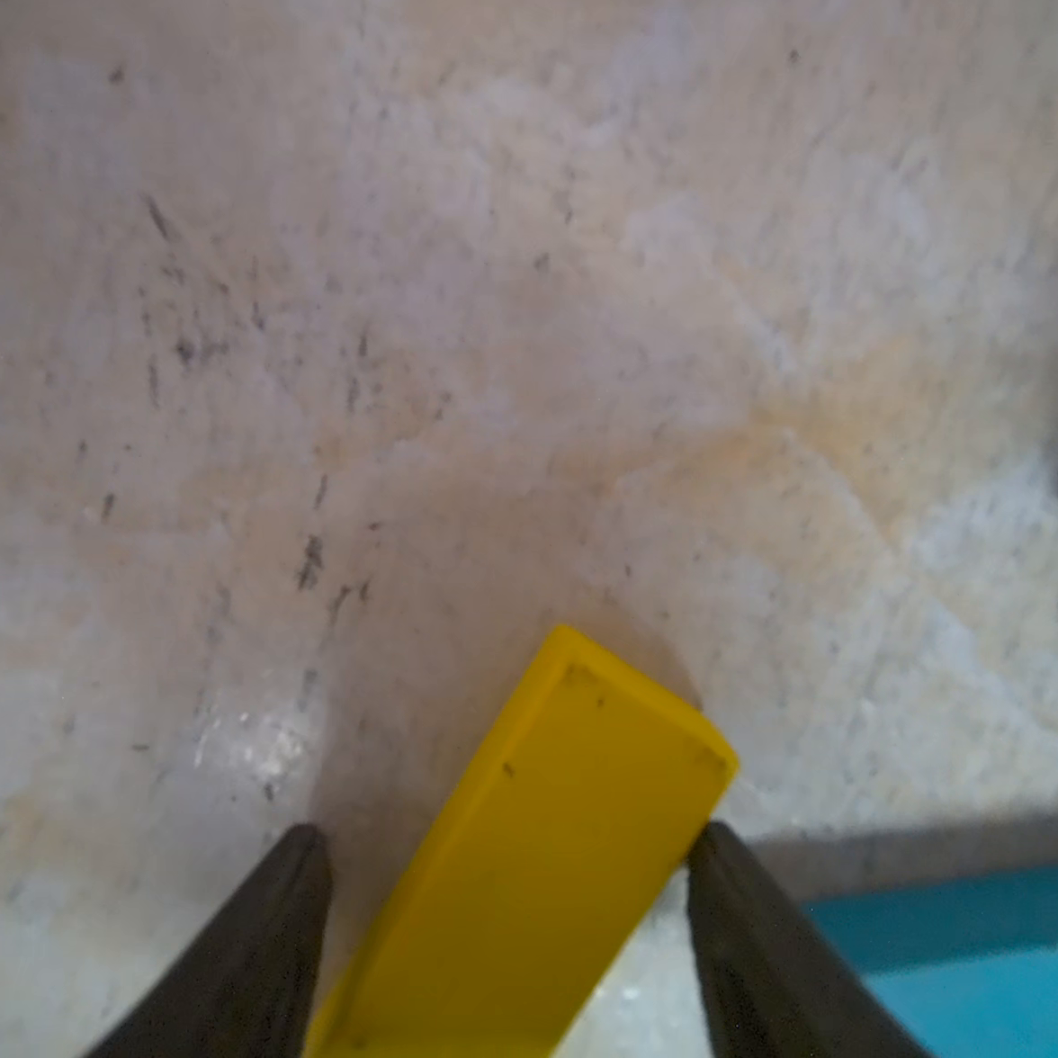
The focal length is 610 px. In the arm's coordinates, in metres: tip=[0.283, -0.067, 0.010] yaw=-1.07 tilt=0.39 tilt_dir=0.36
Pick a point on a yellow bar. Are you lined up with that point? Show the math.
Yellow bar: at (575, 782)
Where the gripper would land: (504, 855)
Gap right in the picture ~ 0.010 m
Gap up in the picture ~ 0.016 m
Picture right, in the arm's axes = (cos(yaw), sin(yaw)) = (cos(-1.07), sin(-1.07)) = (0.480, -0.877)
Picture up, in the arm's axes = (-sin(yaw), cos(yaw)) = (0.877, 0.480)
Move = gap right * picture right + gap up * picture up = 0.010 * (0.480, -0.877) + 0.016 * (0.877, 0.480) = (0.019, -0.001) m
Target = tip + move = (0.283, -0.067) + (0.019, -0.001) = (0.302, -0.068) m
Distance to move = sqrt(0.019**2 + (-0.001)**2) = 0.019 m
Lined up (within 0.02 m)? 0.019 < 0.02, so yes
